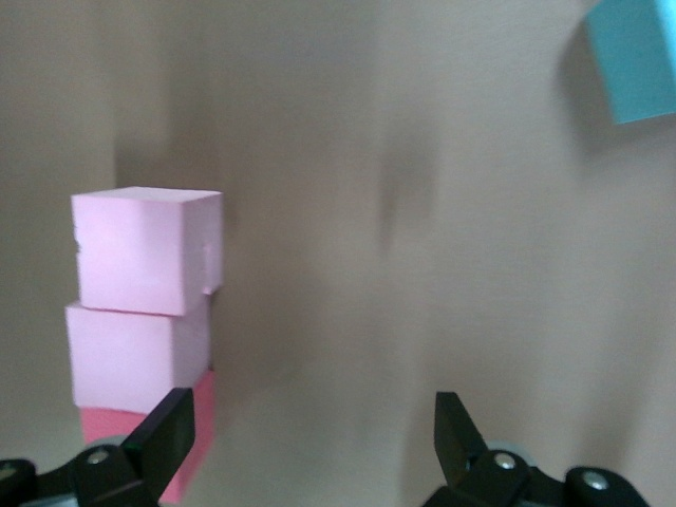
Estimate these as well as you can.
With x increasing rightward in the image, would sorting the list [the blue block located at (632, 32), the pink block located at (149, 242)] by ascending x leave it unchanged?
No
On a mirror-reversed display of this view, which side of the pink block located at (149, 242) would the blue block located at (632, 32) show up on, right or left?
Left
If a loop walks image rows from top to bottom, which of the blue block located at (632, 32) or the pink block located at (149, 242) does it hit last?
The pink block
